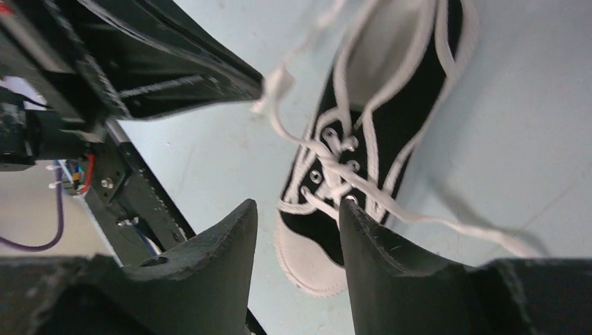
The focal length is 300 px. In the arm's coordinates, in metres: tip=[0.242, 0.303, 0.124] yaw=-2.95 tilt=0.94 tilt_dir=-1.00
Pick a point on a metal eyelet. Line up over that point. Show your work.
Metal eyelet: at (315, 174)
Spot straight below the gripper: (340, 190)
Offset right in the image ~ -0.021 m
Offset up in the image ~ 0.010 m
Image right, in the arm's axes = (cos(yaw), sin(yaw)) = (cos(-2.95), sin(-2.95)) = (-0.982, -0.190)
Image up, in the arm's axes = (-sin(yaw), cos(yaw)) = (0.190, -0.982)
Move = offset right * image right + offset up * image up = -0.021 * (-0.982, -0.190) + 0.010 * (0.190, -0.982) = (0.023, -0.006) m
New position = tip + move = (0.242, 0.303) + (0.023, -0.006) = (0.265, 0.297) m
Distance to move = sqrt(0.023**2 + (-0.006)**2) = 0.024 m
Lined up already (within 0.02 m)? 0.024 >= 0.02, so no
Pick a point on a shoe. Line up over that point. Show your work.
Shoe: at (401, 31)
Spot straight below the gripper: (340, 190)
Offset right in the image ~ 0.042 m
Offset up in the image ~ 0.098 m
Image right, in the arm's axes = (cos(yaw), sin(yaw)) = (cos(-2.95), sin(-2.95)) = (-0.982, -0.190)
Image up, in the arm's axes = (-sin(yaw), cos(yaw)) = (0.190, -0.982)
Move = offset right * image right + offset up * image up = 0.042 * (-0.982, -0.190) + 0.098 * (0.190, -0.982) = (-0.023, -0.104) m
New position = tip + move = (0.242, 0.303) + (-0.023, -0.104) = (0.219, 0.199) m
Distance to move = sqrt((-0.023)**2 + (-0.104)**2) = 0.107 m
Lined up already (within 0.02 m)? 0.107 >= 0.02, so no
